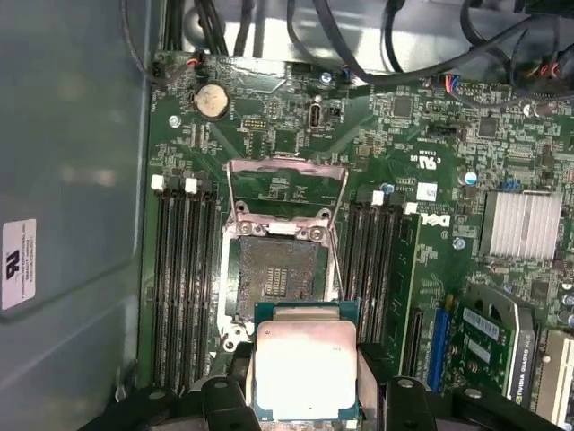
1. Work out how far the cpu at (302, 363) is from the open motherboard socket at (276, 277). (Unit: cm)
They're about 9.4 cm apart.
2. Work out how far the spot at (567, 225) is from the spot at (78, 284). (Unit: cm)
They're about 30.5 cm apart.
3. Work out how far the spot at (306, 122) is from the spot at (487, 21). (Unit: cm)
They're about 14.6 cm apart.
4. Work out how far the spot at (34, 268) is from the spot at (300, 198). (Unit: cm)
They're about 15.1 cm apart.
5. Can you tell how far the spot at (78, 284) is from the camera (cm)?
The spot at (78, 284) sits about 16.7 cm away.
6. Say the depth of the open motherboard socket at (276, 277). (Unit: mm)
240 mm, roughly.
